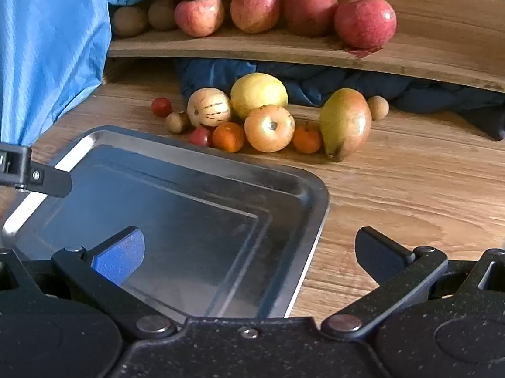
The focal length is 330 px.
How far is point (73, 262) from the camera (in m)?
0.07
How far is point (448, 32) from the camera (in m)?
0.34
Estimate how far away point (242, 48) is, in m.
0.38
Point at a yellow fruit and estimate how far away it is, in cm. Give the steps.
Pixel: (257, 93)
Endpoints: (229, 102), (283, 85)
Apparent size = sqrt((283 - 229)^2 + (102 - 85)^2) = 57 px
Actual size ≈ 6.1 cm
Distance = focal length * actual size / apparent size = 330 * 6.1 / 57 = 35.3 cm
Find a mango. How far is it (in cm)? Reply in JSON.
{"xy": [344, 122], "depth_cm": 29.1}
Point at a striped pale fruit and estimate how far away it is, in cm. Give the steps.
Pixel: (208, 107)
Endpoints: (208, 87), (209, 126)
Apparent size = sqrt((209 - 208)^2 + (126 - 87)^2) = 39 px
Actual size ≈ 4.3 cm
Distance = focal length * actual size / apparent size = 330 * 4.3 / 39 = 36.4 cm
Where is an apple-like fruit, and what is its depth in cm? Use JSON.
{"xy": [269, 128], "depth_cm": 31.0}
